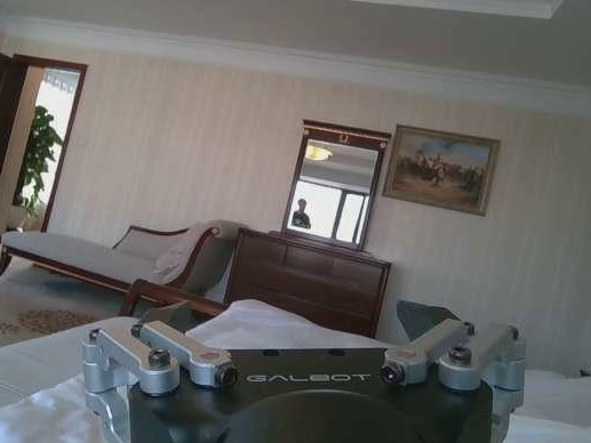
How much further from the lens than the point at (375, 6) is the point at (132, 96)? approximately 4 ft
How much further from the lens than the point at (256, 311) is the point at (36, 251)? approximately 6 ft
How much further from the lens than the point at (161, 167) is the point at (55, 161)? approximately 2 ft
